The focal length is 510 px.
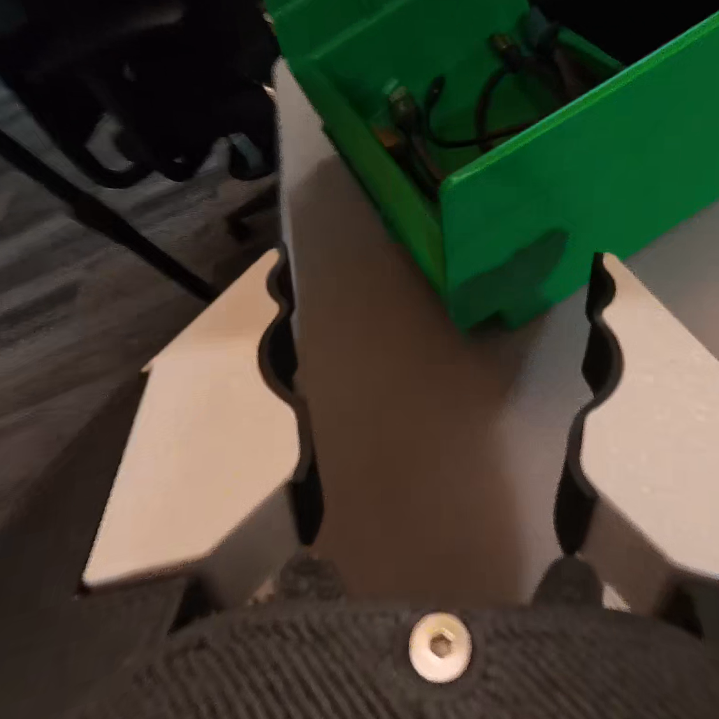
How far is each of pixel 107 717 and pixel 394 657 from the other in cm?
2.5

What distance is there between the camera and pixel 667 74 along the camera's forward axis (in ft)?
0.374

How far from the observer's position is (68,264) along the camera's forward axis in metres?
1.860

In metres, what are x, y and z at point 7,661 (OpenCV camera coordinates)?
(-0.034, 0.029, 0.064)

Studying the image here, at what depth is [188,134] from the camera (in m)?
0.850

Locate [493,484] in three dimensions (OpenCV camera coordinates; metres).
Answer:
(0.051, 0.044, 0.189)

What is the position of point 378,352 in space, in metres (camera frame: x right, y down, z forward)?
(0.012, -0.005, 0.236)

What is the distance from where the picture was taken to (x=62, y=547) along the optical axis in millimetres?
73

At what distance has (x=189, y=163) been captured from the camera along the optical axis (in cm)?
91.3

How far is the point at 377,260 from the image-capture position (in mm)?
260

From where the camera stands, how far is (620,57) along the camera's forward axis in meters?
0.222

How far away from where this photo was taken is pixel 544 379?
0.638ft

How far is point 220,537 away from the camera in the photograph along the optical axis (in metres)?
0.070
